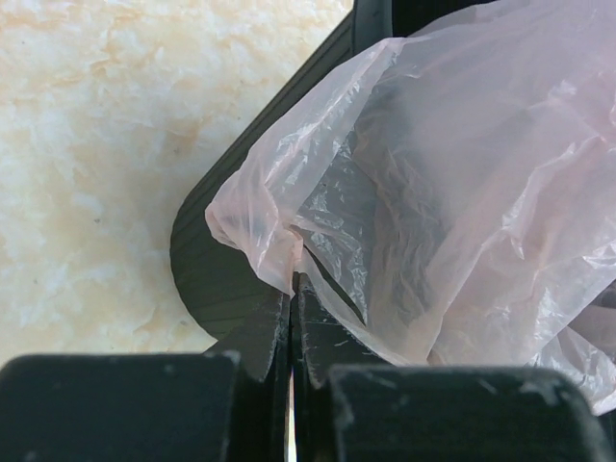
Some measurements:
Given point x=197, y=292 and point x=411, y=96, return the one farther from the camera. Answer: point x=197, y=292
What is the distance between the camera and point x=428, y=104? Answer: approximately 17.5 centimeters
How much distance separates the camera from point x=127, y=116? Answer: approximately 36.4 centimeters
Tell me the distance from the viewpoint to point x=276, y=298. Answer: approximately 11.5 centimeters
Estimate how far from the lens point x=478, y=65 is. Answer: approximately 17.9 centimeters
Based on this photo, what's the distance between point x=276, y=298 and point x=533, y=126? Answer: approximately 14.0 centimeters
